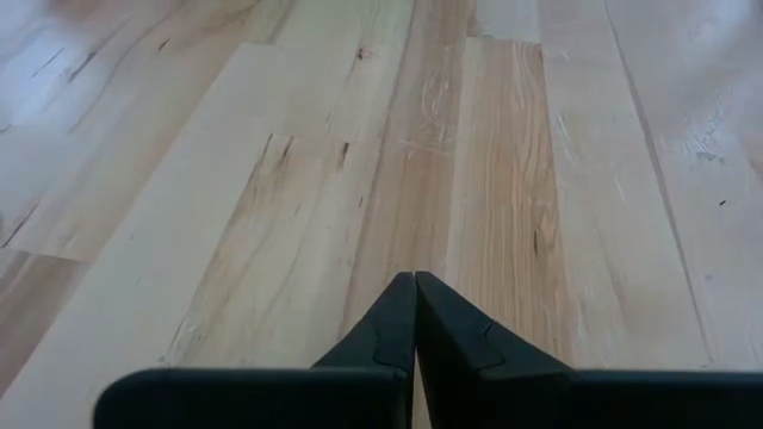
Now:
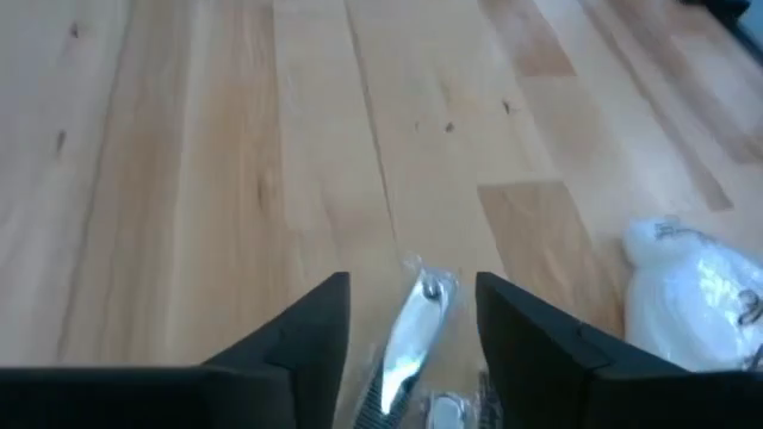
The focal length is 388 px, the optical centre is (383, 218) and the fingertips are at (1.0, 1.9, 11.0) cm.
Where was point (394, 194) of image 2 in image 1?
[698, 278]
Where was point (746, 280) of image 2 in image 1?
out of view
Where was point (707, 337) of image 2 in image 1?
out of view
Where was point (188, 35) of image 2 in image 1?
[459, 67]
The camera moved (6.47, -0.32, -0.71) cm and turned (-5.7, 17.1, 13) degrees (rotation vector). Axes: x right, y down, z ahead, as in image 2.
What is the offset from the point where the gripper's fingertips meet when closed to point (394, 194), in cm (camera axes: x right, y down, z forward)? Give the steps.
Match in image 1: (698, 278)
Lens distortion: small
With the camera's turn undone = (698, 278) rotated by (5.7, -17.1, -13) degrees = (540, 184)
Parallax in x = 540 - 394 = 146 px
Pixels from centre = 540 - 383 = 157 px
Depth = (focal length * move right - pixels from centre * move ahead) / parallax = (388 * 6.47 - 157 * (-0.71)) / 146 = (2510.36 - (-111.47)) / 146 = 2621.83 / 146 = 18.0 cm
Right of the camera = (x - centre x) * depth / focal length = (394 - 383) * 18.0 / 388 = 0.5 cm
Down from the camera = (y - centre y) * depth / focal length = (194 - 218) * 18.0 / 388 = -1.1 cm
Offset = (right, down, depth) - fingertips = (0.5, -1.1, 18.0) - (1.0, 1.9, 11.0) = (-0.5, -3.0, 7.0) cm
Between the fingers? no
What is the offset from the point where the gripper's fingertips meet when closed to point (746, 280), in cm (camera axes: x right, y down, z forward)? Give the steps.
Match in image 1: out of view, so can't triangulate
Estimated depth ~ 13.5 cm
Right of the camera ~ 12.8 cm
Down from the camera ~ 2.2 cm
Offset = (right, down, depth) - fingertips = (12.8, 2.2, 13.5) - (1.0, 1.9, 11.0) = (11.8, 0.3, 2.5) cm
Between the fingers? no
